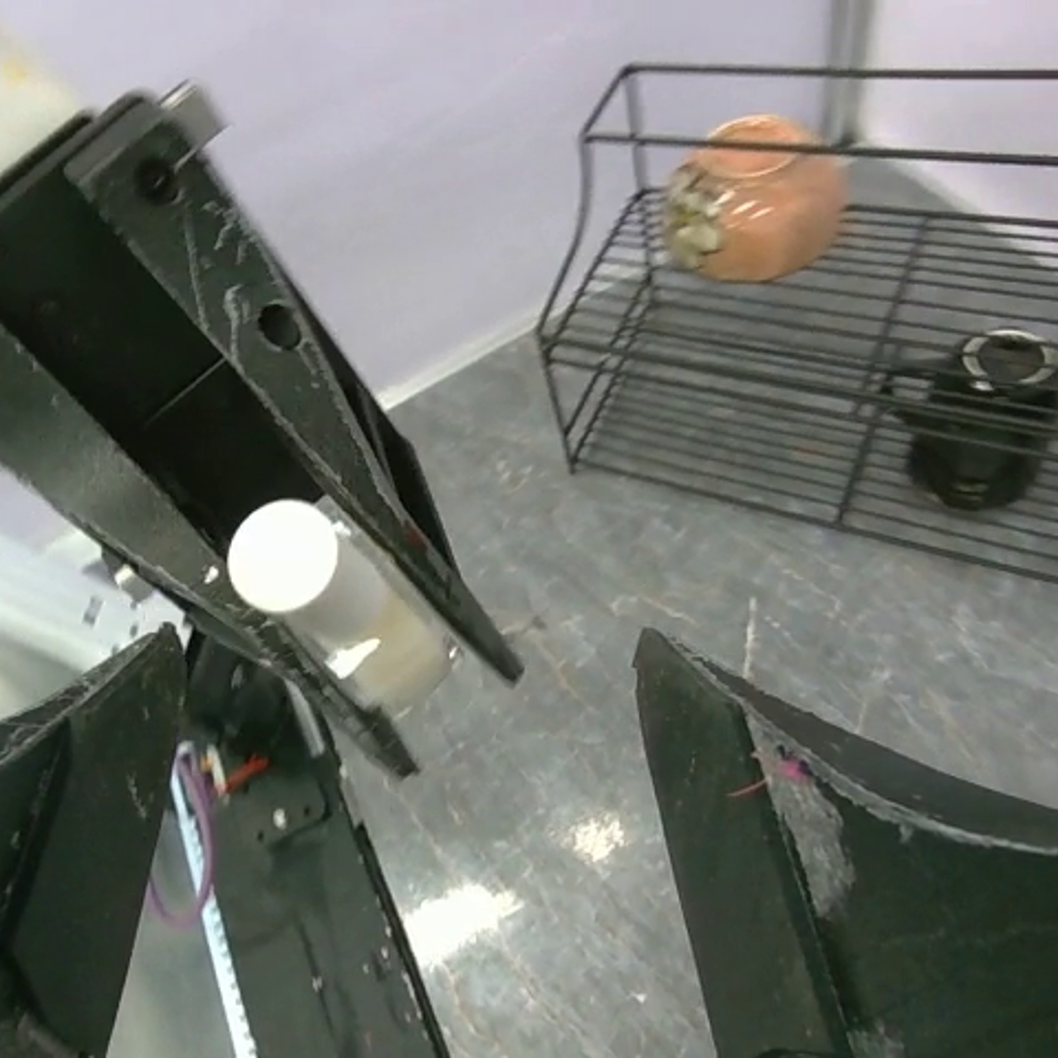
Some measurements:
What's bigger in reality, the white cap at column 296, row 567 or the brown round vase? brown round vase
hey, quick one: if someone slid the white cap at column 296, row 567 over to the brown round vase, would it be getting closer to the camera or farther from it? farther
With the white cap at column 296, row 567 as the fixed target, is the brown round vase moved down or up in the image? down
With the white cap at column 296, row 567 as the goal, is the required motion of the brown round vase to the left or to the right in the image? left
